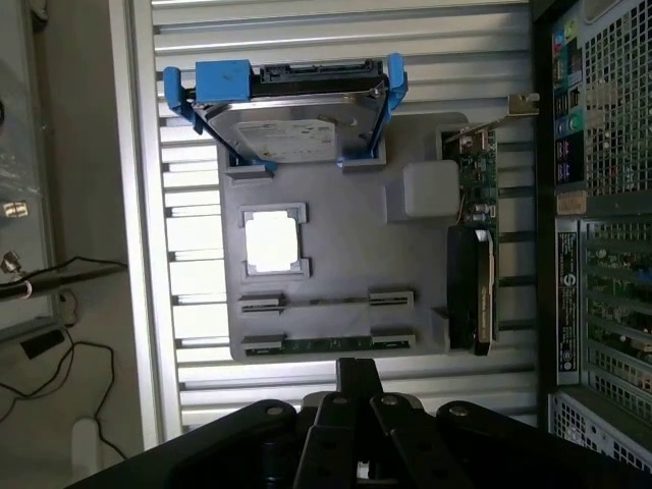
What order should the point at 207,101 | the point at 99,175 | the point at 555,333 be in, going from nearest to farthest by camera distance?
the point at 207,101
the point at 555,333
the point at 99,175

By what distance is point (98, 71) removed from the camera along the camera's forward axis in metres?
1.187

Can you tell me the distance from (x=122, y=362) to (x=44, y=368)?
26.1 centimetres

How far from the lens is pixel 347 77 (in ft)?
0.644

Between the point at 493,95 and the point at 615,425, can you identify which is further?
the point at 493,95

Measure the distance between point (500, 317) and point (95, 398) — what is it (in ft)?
4.393

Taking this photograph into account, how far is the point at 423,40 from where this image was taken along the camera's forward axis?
1.145ft

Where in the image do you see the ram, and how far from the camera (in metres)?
(326, 345), 0.341 metres

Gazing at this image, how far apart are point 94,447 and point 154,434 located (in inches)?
45.77

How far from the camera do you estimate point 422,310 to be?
347 millimetres

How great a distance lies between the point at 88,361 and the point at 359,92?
1.382m

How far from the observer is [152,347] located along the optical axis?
1.201 ft

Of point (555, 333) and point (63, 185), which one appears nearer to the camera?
point (555, 333)

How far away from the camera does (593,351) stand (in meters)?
0.321

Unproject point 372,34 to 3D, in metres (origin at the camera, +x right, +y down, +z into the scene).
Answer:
(0.041, -0.189, 0.350)

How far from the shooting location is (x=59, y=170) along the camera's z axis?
47.16 inches

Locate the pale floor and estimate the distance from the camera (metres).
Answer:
(83, 153), 1.193 metres

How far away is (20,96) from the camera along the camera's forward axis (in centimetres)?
108.9

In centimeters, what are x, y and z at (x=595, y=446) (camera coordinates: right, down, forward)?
(20.2, 14.8, 29.6)
